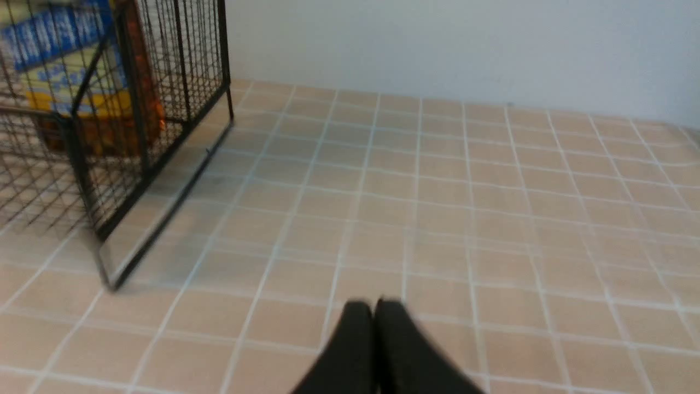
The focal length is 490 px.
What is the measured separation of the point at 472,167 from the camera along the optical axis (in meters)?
0.462

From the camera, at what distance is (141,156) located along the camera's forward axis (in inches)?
13.39

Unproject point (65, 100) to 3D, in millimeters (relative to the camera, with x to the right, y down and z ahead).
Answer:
(-198, -71, 334)

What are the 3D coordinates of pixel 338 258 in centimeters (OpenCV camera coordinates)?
(-1.6, 3.7, 35.2)

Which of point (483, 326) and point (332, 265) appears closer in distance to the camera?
point (483, 326)

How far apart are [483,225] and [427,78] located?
23.3 cm

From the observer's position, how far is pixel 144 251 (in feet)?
1.124

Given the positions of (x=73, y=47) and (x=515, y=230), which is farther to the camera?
(x=515, y=230)

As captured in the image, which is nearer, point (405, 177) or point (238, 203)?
point (238, 203)

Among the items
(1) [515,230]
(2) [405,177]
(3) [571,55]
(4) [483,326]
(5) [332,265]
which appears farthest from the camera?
(3) [571,55]

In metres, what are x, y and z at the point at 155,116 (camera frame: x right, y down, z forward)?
(-0.154, -0.067, 0.374)

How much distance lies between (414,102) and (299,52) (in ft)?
0.462

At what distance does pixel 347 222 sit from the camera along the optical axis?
1.265 ft

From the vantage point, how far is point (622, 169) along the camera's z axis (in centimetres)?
47.5

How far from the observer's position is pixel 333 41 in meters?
0.543

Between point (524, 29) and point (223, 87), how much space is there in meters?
0.311

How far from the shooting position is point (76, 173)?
0.871ft

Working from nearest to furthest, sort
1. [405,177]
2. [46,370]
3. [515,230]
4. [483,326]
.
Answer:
[46,370] → [483,326] → [515,230] → [405,177]

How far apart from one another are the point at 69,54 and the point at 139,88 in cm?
4.5

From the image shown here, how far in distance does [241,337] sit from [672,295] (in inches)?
11.40

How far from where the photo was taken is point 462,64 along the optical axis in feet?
1.796

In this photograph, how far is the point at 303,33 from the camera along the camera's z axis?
0.541 meters

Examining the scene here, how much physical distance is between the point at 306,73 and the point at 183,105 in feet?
0.620
